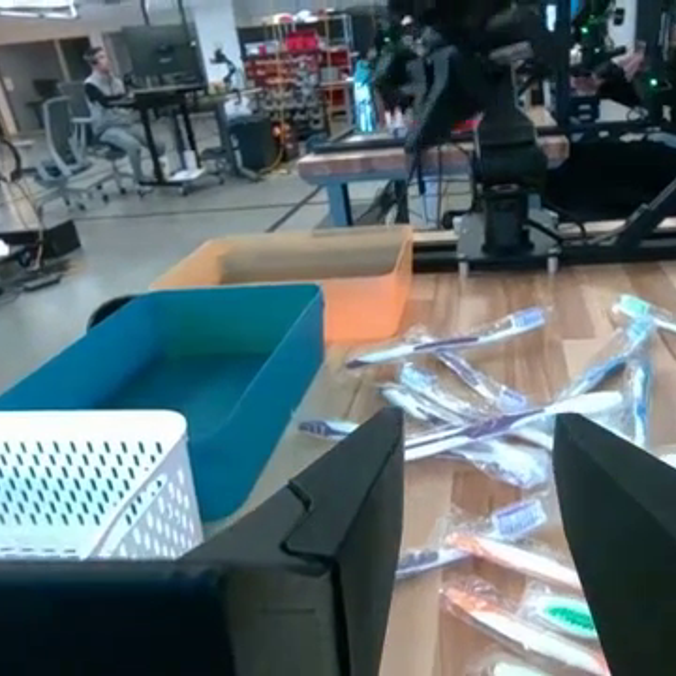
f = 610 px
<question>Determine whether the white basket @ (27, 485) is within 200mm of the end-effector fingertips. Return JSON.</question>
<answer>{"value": false}</answer>
